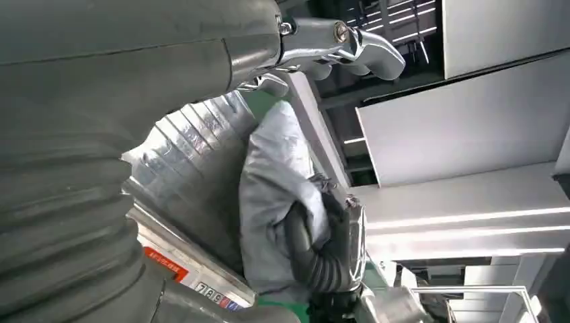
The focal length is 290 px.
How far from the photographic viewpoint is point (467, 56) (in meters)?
2.078

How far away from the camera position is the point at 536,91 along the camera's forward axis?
207.4cm

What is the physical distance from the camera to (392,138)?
256.4cm

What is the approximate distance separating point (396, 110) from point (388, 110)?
65 mm

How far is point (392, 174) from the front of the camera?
109.37 inches

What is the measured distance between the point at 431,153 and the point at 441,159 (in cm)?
12.1

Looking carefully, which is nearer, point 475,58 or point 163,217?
point 163,217

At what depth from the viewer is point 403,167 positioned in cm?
270.1

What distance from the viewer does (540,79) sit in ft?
6.656

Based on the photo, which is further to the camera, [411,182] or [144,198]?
[411,182]

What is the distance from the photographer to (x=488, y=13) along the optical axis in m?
1.894

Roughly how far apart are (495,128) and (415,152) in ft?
2.040

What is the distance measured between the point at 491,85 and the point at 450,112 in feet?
1.049

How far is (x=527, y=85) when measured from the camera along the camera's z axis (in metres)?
2.070

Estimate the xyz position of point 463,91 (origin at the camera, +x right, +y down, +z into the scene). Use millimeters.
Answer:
(1335, -546, 2200)

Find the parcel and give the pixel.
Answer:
(273, 195)

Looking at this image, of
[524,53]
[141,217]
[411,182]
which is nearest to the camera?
[141,217]

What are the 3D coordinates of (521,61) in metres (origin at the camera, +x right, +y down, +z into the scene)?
(1.634, -0.712, 2.005)
